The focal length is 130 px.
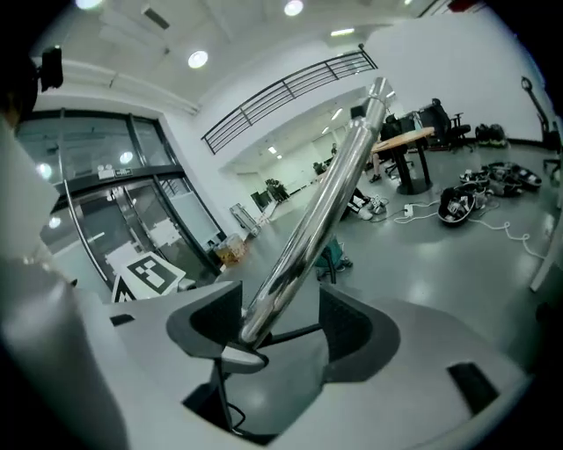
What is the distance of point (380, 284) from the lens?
2.634 feet

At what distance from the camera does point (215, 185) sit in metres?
3.597

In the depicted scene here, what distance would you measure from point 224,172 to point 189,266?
11.193 feet

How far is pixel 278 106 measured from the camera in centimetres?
318.1

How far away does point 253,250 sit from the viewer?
2.983 m

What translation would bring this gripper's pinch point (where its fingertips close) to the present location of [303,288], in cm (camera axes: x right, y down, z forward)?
(26.0, 63.9, 113.6)

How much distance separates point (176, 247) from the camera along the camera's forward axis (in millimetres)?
2116

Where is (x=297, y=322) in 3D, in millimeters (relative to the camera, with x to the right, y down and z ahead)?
(161, 832, 913)

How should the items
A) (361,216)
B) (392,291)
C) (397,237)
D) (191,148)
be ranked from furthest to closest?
(191,148) → (361,216) → (397,237) → (392,291)

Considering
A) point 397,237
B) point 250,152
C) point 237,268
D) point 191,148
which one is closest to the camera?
point 397,237

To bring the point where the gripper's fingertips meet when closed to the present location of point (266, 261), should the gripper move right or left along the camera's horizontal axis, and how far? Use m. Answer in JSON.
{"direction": "left", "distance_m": 0.194}

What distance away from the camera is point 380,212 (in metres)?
1.521

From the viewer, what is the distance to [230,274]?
96.98 inches

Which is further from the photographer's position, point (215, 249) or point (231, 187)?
point (231, 187)

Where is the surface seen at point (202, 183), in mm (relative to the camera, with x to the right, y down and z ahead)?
(-1954, -963, 3138)

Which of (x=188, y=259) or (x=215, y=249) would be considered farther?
(x=215, y=249)

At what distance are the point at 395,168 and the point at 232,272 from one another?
4.124 meters

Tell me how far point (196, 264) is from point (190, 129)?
416.8cm

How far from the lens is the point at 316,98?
2.946 m

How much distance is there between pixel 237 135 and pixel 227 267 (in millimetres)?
3789

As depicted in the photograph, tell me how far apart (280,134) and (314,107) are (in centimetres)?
144.8

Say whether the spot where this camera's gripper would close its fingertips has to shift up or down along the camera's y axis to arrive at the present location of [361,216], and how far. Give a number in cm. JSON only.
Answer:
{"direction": "up", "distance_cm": 10.2}

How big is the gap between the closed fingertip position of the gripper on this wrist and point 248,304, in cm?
167.2

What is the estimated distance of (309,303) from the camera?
103.7cm

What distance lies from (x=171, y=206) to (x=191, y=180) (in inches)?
42.69

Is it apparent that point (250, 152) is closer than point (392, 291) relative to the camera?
No

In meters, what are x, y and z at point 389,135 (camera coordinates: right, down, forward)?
(2.189, -1.663, 1.895)
